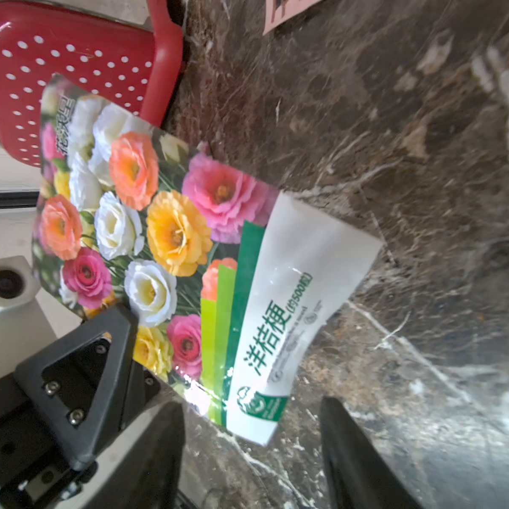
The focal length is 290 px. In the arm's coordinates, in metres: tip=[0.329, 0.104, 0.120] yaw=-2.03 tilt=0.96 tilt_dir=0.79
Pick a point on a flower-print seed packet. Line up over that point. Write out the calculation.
Flower-print seed packet: at (176, 229)
Going straight down, the gripper lands at: (412, 325)
Gap right in the image ≈ -0.052 m
Gap up in the image ≈ 0.053 m
Image right, in the arm's axes = (cos(yaw), sin(yaw)) = (cos(-2.03), sin(-2.03)) = (-0.443, -0.896)
Image up, in the arm's axes = (-sin(yaw), cos(yaw)) = (0.896, -0.443)
Move = gap right × image right + gap up × image up = -0.052 × (-0.443, -0.896) + 0.053 × (0.896, -0.443) = (0.071, 0.023) m
Goal = tip + move = (0.329, 0.104) + (0.071, 0.023) = (0.400, 0.127) m
Distance to move = √(0.071² + 0.023²) = 0.075 m
Lined up to begin with (within 0.02 m)? 0.075 ≥ 0.02, so no
